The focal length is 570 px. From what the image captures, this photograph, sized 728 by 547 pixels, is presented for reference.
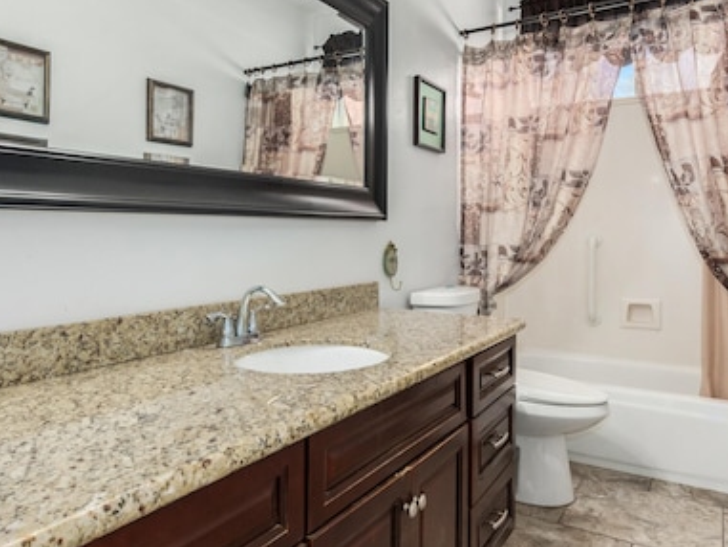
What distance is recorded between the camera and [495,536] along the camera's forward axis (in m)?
1.86

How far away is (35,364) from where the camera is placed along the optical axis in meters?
1.03

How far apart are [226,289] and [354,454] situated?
1.97 feet

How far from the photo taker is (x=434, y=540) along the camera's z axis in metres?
1.43

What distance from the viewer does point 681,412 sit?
2.56 m

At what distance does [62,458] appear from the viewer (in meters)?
0.71

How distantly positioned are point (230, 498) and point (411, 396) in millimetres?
550

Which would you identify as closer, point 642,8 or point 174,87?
point 174,87

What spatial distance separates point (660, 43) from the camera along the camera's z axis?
2.42 metres

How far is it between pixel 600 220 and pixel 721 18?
1.41 m

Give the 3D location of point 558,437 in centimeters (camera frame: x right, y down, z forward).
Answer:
(78, 65, 238)

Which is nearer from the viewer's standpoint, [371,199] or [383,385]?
[383,385]

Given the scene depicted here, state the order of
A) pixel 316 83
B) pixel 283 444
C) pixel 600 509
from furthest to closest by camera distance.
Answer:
pixel 600 509 > pixel 316 83 > pixel 283 444

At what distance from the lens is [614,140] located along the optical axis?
3450 millimetres

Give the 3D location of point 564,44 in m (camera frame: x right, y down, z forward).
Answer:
(0.92, -1.05, 2.59)

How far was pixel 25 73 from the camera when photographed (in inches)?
39.1

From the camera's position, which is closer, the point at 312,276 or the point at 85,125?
the point at 85,125

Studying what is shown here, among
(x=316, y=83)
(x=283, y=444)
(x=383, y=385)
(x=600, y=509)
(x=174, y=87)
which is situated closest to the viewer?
(x=283, y=444)

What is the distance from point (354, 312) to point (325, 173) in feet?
1.59

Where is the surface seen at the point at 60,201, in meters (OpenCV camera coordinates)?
(-0.57, -0.14, 1.05)

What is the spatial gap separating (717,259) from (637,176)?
1.15 metres

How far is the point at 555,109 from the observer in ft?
8.55

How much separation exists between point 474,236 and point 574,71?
87cm
